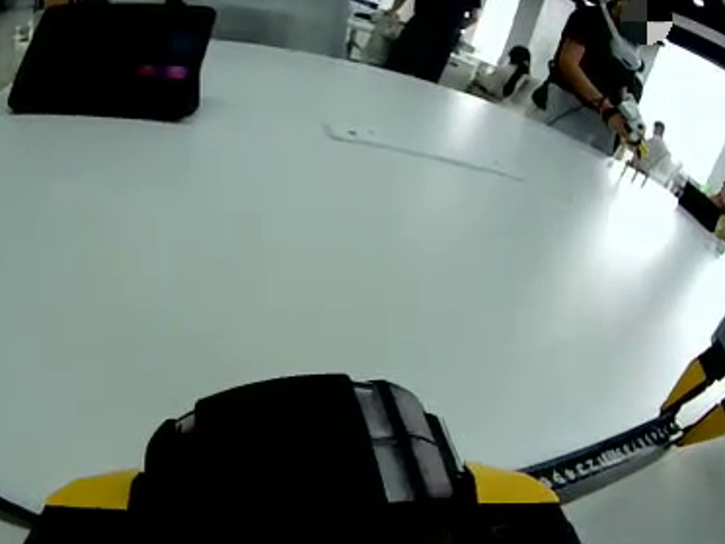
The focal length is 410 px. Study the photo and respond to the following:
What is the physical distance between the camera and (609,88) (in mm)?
1207

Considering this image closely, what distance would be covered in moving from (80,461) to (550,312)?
33.1cm

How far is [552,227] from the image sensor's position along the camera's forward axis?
0.474m

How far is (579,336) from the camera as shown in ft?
0.994

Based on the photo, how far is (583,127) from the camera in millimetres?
1319

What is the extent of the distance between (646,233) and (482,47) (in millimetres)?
5752

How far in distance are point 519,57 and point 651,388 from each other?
342.1 centimetres

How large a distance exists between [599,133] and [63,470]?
1702mm

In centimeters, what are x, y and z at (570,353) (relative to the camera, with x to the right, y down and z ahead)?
(15.9, 6.0, 28.0)

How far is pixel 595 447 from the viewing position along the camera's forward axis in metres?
0.202

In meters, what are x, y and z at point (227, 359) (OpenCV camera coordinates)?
(-0.065, 0.043, 0.190)

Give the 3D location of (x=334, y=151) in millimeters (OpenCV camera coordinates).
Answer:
(-29, -130, 431)

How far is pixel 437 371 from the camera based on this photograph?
227 mm

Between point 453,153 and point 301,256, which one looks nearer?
point 301,256

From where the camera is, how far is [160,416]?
0.505ft

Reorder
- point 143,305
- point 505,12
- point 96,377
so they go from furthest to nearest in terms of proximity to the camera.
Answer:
point 505,12
point 143,305
point 96,377

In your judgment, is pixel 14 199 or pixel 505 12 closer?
pixel 14 199

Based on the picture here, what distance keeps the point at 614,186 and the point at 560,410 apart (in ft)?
2.935

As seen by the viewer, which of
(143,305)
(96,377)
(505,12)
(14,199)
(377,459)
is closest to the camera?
(377,459)

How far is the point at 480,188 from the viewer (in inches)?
19.14

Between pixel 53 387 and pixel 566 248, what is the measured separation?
18.95 inches

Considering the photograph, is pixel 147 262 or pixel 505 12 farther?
pixel 505 12

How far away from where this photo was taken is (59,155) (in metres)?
0.280
